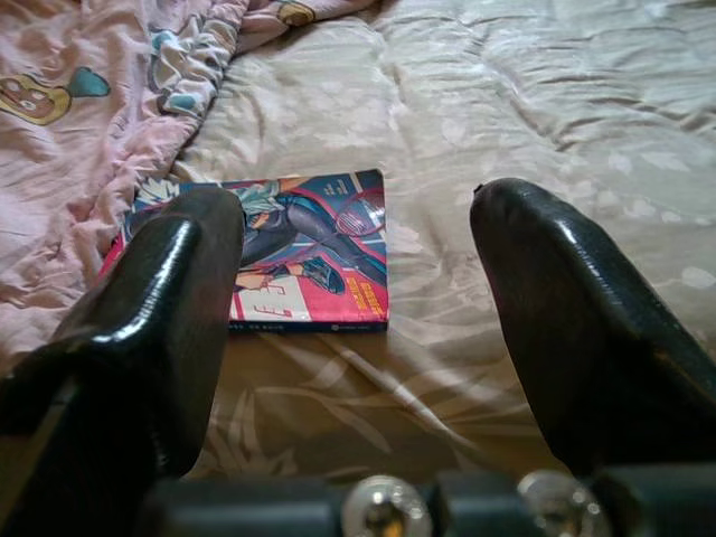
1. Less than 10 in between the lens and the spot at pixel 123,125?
No
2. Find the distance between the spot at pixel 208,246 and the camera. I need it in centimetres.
7.1 cm
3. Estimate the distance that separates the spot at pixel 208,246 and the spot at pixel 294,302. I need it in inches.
9.1 in
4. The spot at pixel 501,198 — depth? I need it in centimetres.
8.4 cm
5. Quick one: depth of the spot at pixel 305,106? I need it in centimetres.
50.1 cm
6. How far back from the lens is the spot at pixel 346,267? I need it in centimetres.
31.7 cm
